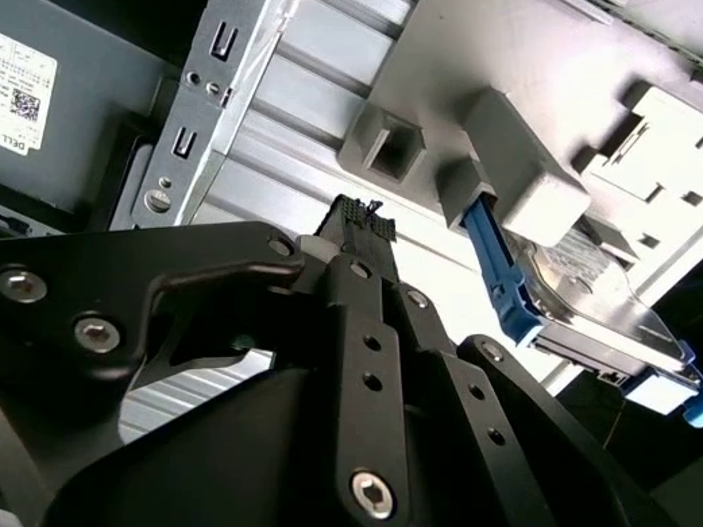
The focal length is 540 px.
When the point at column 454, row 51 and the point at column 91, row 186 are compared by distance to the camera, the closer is the point at column 91, row 186.
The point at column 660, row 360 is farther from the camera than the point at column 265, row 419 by 18.6 centimetres.
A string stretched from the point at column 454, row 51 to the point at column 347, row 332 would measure 27.5 centimetres.
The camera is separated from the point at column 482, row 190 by 33.2 centimetres.
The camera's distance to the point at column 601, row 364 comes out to 26.0 centimetres.
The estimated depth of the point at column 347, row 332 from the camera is 9.5 centimetres.
